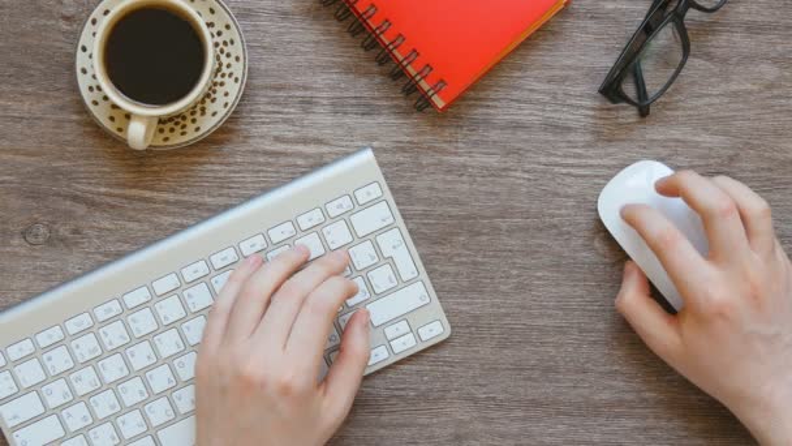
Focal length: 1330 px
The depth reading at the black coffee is 80.8cm.
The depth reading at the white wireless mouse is 84.3cm.
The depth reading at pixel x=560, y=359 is 86.2cm.
